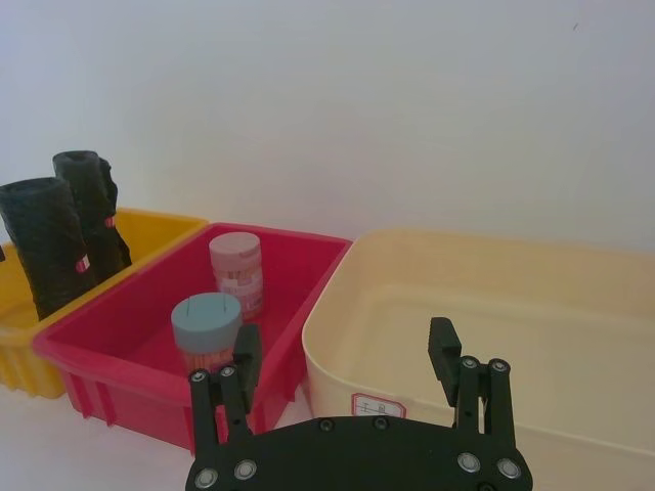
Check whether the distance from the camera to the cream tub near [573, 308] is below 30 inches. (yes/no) yes
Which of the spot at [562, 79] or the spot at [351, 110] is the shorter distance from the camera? the spot at [562, 79]
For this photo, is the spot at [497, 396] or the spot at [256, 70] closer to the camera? the spot at [497, 396]
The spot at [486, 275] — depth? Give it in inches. 17.4 inches
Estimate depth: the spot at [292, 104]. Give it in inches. 19.2 inches
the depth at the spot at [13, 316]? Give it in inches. 16.7 inches
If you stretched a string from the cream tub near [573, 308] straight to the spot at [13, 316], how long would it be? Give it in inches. 23.5 inches
